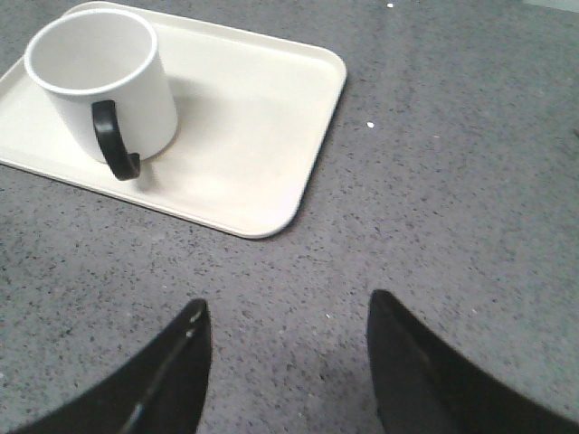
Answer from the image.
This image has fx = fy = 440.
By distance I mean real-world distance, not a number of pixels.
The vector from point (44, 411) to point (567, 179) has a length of 16.5 inches.
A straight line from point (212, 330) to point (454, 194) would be 8.5 inches long.
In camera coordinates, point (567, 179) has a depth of 14.6 inches.
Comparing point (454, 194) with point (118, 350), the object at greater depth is point (454, 194).
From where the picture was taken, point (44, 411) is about 10.9 inches away.
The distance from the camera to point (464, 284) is 12.6 inches.
